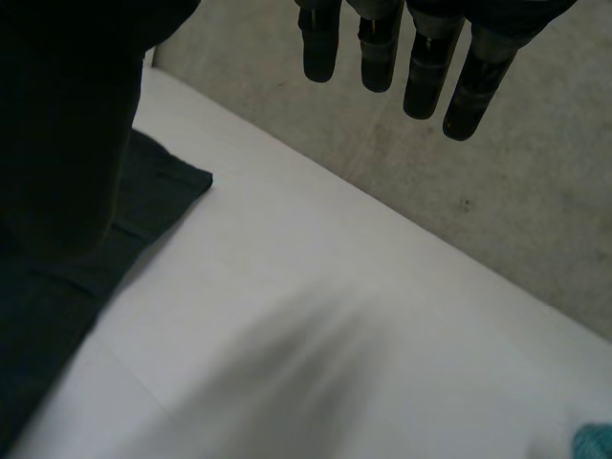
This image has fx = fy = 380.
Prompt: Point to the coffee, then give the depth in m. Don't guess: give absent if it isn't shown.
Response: absent

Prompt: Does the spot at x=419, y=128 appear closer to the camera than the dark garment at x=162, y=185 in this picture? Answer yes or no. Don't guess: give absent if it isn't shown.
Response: No

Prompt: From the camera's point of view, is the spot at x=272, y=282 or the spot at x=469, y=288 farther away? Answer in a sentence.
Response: The spot at x=469, y=288 sits farther back.

